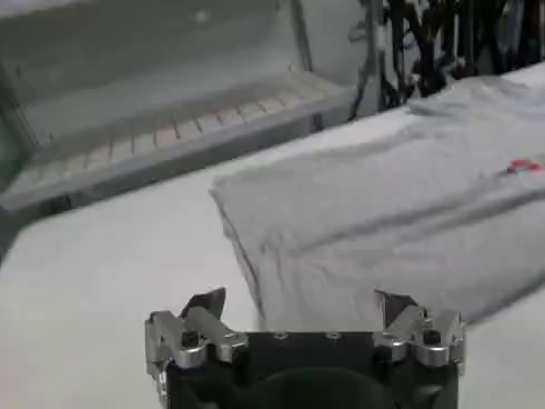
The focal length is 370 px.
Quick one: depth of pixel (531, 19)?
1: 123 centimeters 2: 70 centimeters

1: 123 centimeters

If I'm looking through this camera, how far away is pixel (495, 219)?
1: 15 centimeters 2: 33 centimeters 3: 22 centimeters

2: 33 centimeters

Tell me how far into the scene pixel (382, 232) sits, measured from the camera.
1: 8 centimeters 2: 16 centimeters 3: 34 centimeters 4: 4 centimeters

3: 34 centimeters

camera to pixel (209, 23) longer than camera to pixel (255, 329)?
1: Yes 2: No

1: Yes

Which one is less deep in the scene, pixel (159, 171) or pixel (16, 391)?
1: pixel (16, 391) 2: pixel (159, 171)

1: pixel (16, 391)

